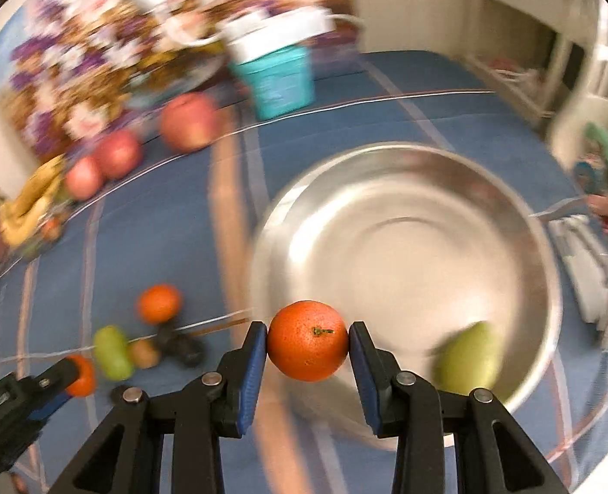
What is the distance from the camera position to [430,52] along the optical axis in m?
0.371

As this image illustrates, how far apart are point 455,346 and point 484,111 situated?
32.2 centimetres

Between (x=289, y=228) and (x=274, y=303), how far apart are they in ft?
0.194

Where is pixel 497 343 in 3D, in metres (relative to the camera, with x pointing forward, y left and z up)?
(0.131, -0.126, -0.061)

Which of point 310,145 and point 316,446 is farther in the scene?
point 310,145

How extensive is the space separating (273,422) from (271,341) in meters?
0.096

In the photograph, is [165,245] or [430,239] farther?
[165,245]

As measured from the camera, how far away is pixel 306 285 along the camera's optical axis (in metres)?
0.200

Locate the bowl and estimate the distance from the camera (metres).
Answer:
[422, 274], 0.192 metres

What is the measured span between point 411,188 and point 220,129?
0.779 feet

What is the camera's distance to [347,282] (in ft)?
0.651

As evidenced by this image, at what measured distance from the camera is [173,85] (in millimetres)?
299

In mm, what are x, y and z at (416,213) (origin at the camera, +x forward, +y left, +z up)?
(215, -98, 30)

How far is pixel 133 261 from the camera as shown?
241mm

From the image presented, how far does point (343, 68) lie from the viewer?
1.099 feet

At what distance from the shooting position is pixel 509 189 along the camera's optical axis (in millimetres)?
175

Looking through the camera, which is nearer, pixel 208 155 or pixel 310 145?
pixel 310 145

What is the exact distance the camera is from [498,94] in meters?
0.290
